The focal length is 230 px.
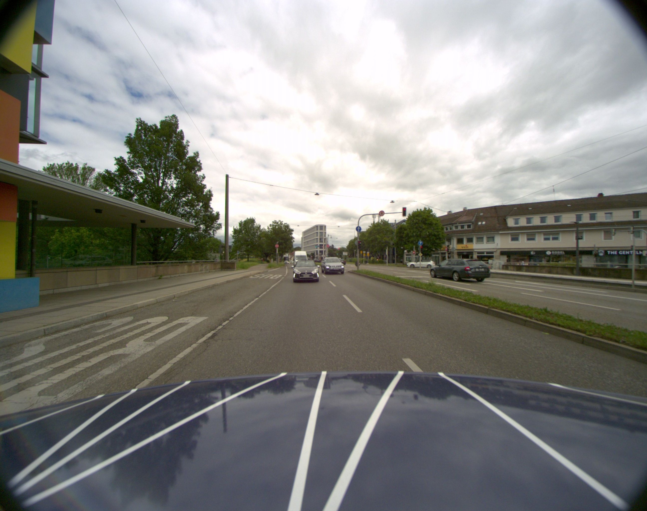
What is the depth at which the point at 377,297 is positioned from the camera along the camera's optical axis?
9.61 m

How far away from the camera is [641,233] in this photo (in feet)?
109

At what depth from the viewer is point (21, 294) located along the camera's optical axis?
577cm

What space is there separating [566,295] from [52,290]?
2108 cm

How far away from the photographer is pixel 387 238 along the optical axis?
66843 mm

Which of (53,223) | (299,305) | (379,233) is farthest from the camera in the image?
(379,233)

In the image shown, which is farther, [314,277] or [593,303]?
[314,277]

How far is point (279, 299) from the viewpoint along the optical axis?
30.5 ft

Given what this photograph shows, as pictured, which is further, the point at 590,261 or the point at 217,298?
the point at 590,261

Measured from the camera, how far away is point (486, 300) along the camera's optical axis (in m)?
8.86

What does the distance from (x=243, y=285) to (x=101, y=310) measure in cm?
735

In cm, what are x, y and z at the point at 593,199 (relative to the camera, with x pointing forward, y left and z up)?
(3915, -4635, 1014)

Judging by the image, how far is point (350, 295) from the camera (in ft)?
33.5

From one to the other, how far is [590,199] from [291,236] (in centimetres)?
5312

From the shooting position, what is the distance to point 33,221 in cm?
747

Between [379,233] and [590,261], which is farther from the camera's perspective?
[379,233]

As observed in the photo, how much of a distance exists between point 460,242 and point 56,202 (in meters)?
57.6

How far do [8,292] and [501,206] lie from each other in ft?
196

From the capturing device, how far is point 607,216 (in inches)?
1386

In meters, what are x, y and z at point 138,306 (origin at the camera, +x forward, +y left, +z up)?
(7.09, 5.81, -1.50)

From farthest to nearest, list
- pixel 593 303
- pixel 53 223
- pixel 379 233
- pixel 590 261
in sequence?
pixel 379 233 → pixel 590 261 → pixel 53 223 → pixel 593 303

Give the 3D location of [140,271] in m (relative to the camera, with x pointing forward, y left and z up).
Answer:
(12.44, 10.11, -0.73)

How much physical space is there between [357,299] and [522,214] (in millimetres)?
47739
